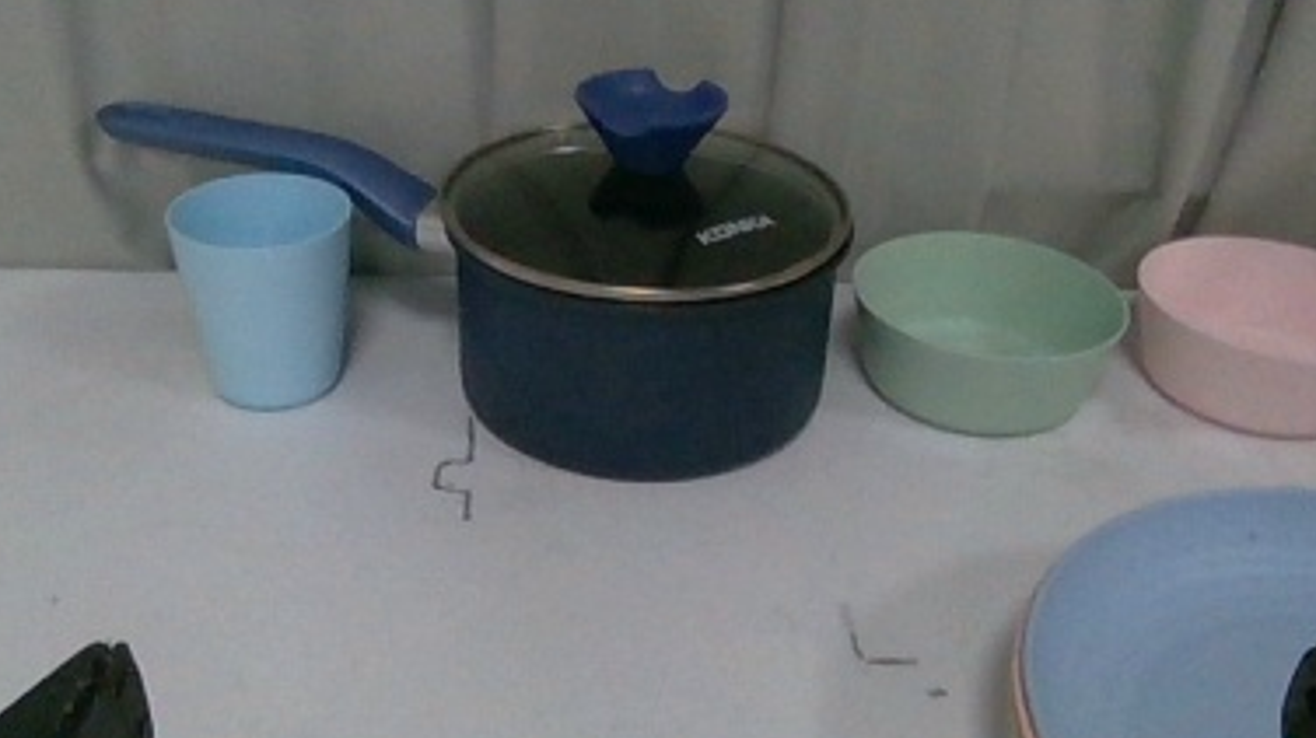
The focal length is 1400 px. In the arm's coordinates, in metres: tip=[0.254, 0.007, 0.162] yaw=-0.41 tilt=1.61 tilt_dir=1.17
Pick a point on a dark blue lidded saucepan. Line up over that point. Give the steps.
Dark blue lidded saucepan: at (652, 306)
Where the gripper would land: below the image
Gap right in the image ≈ 0.030 m
Gap up in the image ≈ 0.376 m
Image right, in the arm's axes = (cos(yaw), sin(yaw)) = (cos(-0.41), sin(-0.41)) = (0.917, -0.399)
Image up, in the arm's axes = (-sin(yaw), cos(yaw)) = (0.399, 0.917)
Move = gap right × image right + gap up × image up = 0.030 × (0.917, -0.399) + 0.376 × (0.399, 0.917) = (0.178, 0.333) m
Target = tip + move = (0.254, 0.007) + (0.178, 0.333) = (0.432, 0.340) m
Length of the move = √(0.178² + 0.333²) = 0.378 m
Lined up to begin with (within 0.02 m)? 0.378 ≥ 0.02, so no
